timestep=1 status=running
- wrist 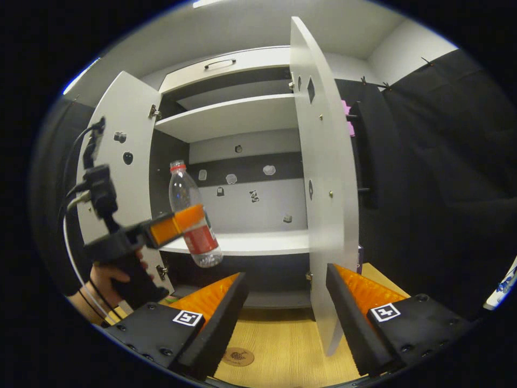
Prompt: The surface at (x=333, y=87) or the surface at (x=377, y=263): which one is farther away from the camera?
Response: The surface at (x=377, y=263).

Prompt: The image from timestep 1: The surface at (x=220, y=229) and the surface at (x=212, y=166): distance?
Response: 35.8 cm.

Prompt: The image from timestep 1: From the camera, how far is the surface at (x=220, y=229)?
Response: 83.9 cm.

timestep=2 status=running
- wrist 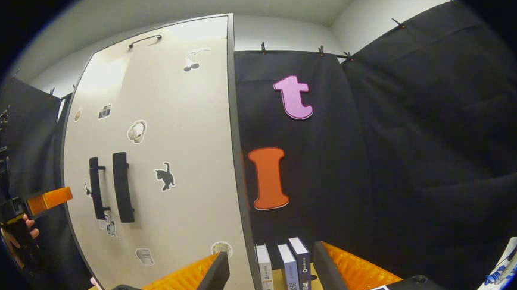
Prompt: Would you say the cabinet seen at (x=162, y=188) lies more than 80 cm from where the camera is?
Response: No.

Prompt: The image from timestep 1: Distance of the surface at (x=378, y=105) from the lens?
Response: 87.1 cm.

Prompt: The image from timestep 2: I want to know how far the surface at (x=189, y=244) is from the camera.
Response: 32.6 cm.

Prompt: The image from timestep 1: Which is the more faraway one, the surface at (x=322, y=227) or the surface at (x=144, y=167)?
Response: The surface at (x=144, y=167).

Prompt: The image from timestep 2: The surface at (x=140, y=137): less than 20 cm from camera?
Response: No.

